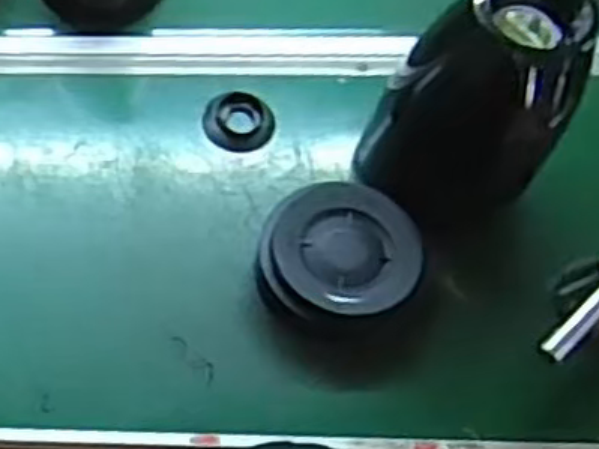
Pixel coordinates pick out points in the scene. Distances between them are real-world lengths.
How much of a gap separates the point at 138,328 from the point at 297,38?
1.056 feet

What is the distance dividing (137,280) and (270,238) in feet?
0.36

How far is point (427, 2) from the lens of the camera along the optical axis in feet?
2.94

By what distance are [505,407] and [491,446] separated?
0.09 metres

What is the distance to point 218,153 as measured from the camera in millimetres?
816

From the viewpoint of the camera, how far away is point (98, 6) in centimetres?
86.3

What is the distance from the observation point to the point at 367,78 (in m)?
0.85

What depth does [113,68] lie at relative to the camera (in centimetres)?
84.8

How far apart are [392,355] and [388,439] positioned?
0.211 ft

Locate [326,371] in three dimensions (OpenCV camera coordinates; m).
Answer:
(0.017, 0.112, 0.742)

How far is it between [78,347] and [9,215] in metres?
0.13

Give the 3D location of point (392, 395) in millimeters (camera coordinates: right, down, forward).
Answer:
(66, 131, 753)

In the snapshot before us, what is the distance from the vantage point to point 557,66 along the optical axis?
65.0 cm

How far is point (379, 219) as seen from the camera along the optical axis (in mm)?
767

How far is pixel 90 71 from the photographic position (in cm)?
84.0

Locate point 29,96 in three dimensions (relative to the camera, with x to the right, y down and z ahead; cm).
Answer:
(-24.1, -11.7, 82.1)

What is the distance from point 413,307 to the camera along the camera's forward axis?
2.324 feet

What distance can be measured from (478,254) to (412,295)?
9.5 cm
